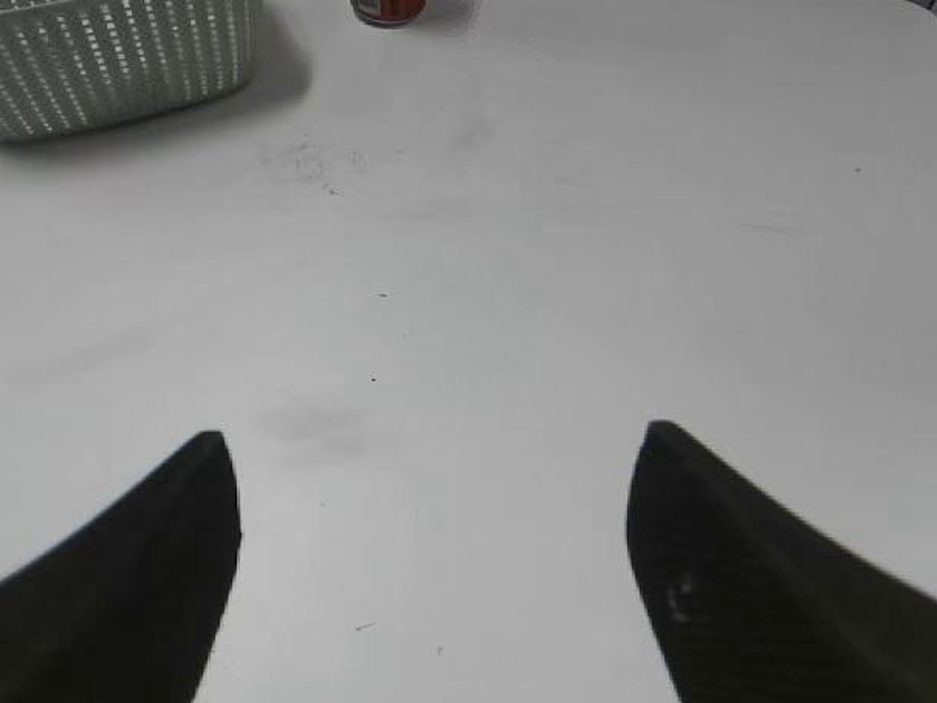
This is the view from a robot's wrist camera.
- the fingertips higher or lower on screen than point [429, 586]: Higher.
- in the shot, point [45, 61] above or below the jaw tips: Above.
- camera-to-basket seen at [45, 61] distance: 41 cm.
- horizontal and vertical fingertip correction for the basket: Left: 20 cm and up: 4 cm.
